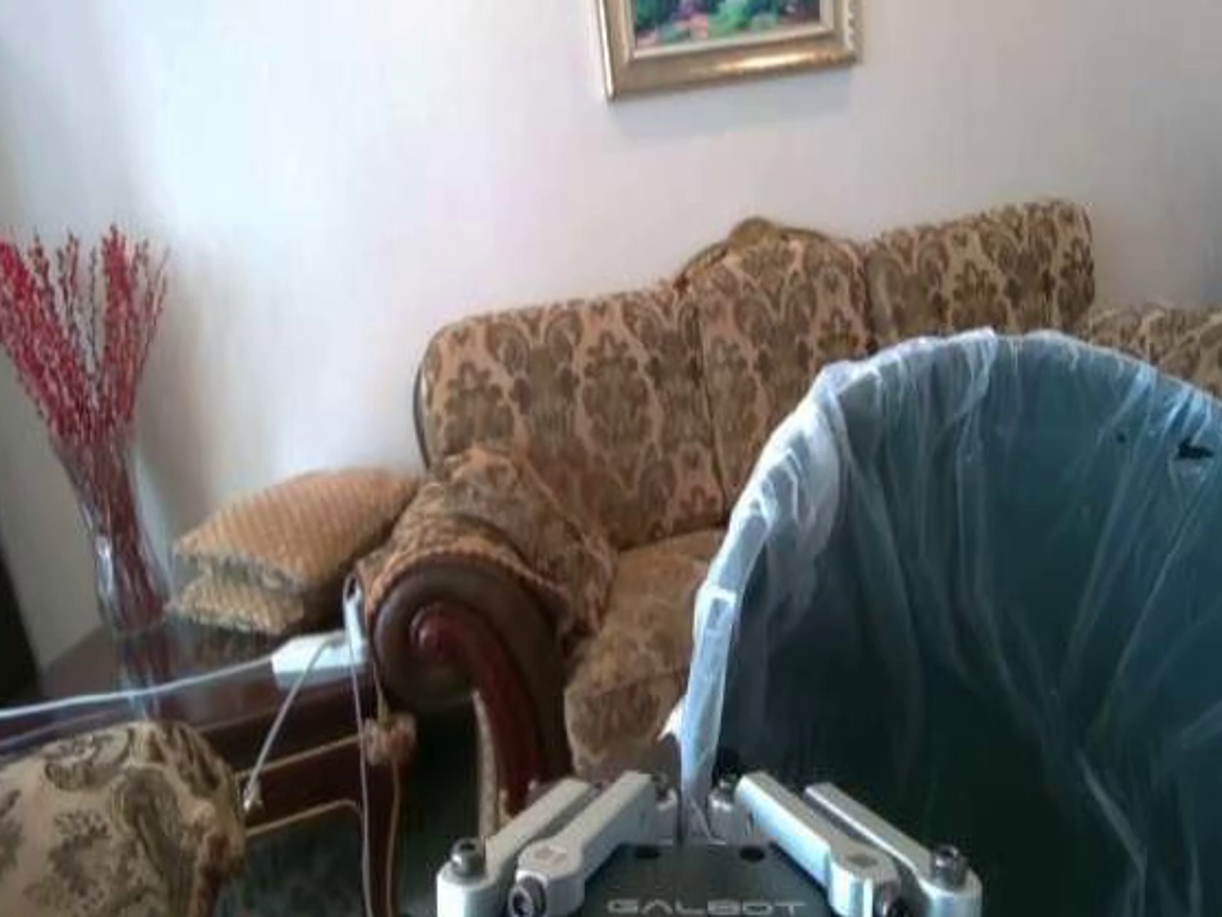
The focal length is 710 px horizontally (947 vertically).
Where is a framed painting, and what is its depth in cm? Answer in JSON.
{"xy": [669, 40], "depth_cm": 214.2}
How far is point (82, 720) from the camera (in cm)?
140.9
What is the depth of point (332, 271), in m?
2.024
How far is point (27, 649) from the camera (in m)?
1.980
